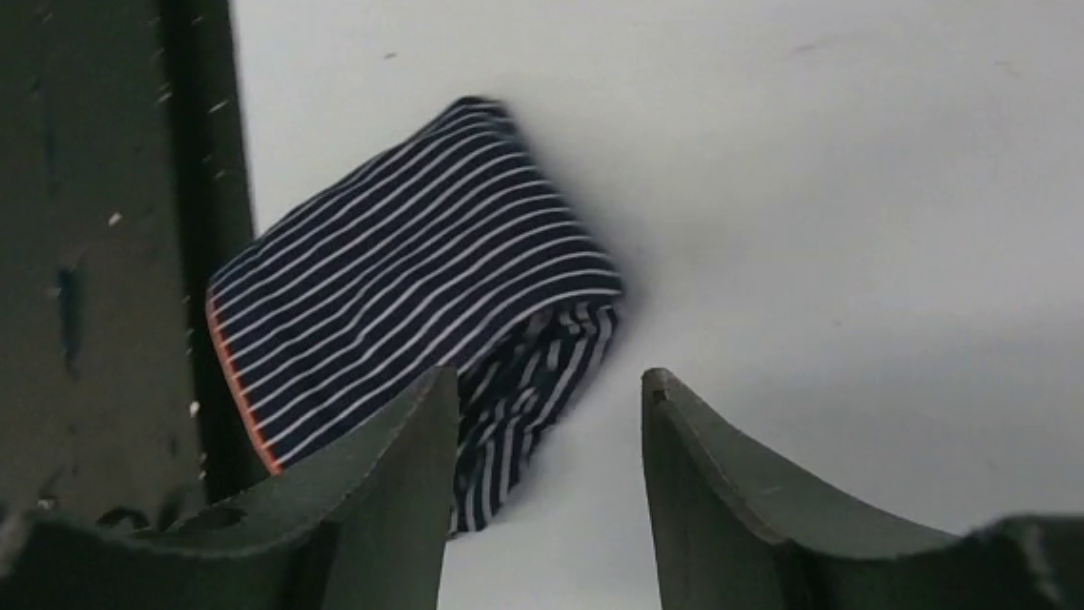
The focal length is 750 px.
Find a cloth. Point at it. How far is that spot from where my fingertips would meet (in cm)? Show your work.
Where the fingertips would meet: pixel (547, 385), depth ~ 14.9 cm
Cloth: pixel (444, 256), depth ~ 25.1 cm
Ahead = object depth - fingertip depth = 25.1 - 14.9 = 10.2 cm
Right of the fingertips ~ -3.5 cm
Down from the fingertips ~ -3.2 cm
Straight-line distance = sqrt(ahead**2 + right**2 + down**2) = sqrt(10.2**2 + (-3.5)**2 + (-3.2)**2) = 11.2 cm
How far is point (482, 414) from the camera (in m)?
0.266
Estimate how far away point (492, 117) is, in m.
0.274
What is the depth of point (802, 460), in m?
0.255
